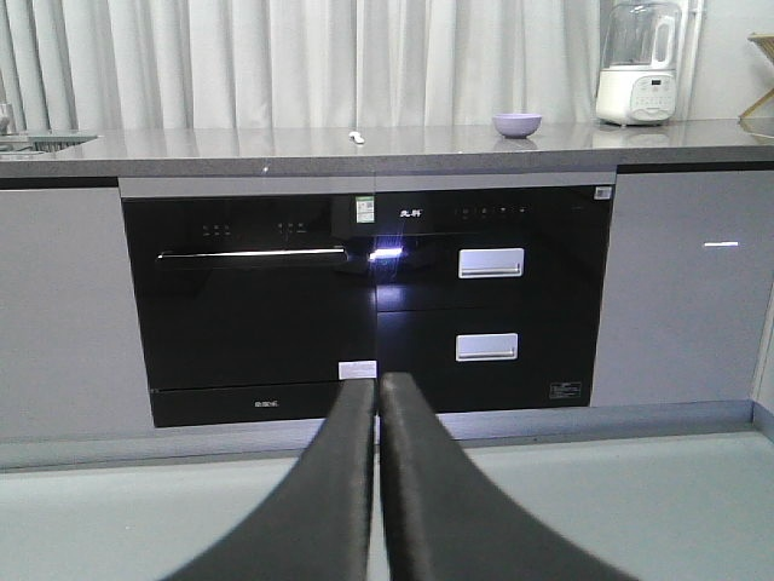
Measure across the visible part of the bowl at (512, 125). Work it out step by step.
Real size ≈ 11.3 cm
Edge pixels: (495, 125), (538, 125)
Apparent size = 538 - 495 = 43 px
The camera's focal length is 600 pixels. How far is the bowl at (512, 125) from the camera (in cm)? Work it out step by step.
Distance = focal length * real size / apparent size = 600 * 11.3 / 43 = 157.7 cm
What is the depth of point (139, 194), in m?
1.377
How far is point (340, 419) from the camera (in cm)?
9.8
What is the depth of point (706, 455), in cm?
162.0
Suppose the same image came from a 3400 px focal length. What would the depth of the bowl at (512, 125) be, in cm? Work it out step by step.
Distance = focal length * real size / apparent size = 3400 * 11.3 / 43 = 893.5 cm
